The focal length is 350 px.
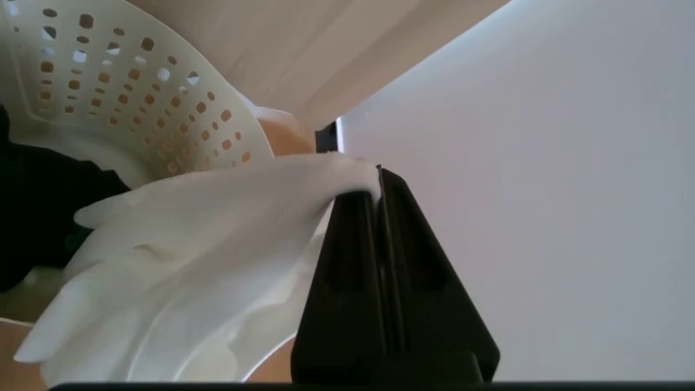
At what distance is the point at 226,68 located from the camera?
0.779m

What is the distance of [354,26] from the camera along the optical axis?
67.6 centimetres

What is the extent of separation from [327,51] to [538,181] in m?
0.478

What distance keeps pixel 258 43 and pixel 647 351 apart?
2.598 feet

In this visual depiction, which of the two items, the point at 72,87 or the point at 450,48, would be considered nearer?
the point at 72,87

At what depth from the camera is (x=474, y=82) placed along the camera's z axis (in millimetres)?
669

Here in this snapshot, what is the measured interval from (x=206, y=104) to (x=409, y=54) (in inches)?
17.11

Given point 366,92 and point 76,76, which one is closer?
point 76,76

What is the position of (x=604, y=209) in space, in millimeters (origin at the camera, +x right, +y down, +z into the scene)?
(358, 21, 480)

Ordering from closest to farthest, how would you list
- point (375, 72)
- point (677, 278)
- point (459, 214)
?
1. point (677, 278)
2. point (459, 214)
3. point (375, 72)

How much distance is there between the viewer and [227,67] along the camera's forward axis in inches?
30.54

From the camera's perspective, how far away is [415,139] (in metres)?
0.750

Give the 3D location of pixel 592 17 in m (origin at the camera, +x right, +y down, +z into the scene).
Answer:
(0.380, -0.270, 0.533)

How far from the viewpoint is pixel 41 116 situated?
512mm

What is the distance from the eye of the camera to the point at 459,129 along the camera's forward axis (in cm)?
67.3

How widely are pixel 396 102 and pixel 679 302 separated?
0.593 m

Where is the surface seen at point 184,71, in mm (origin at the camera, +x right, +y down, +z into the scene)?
(-227, -173, 493)

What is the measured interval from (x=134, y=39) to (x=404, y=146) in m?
0.524

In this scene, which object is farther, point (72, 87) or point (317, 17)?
point (317, 17)

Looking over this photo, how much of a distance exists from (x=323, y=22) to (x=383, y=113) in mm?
256

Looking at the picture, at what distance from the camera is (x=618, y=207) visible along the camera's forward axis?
1.540ft

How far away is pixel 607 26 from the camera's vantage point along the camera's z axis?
1.695 feet

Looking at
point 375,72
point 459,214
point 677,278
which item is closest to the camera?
point 677,278
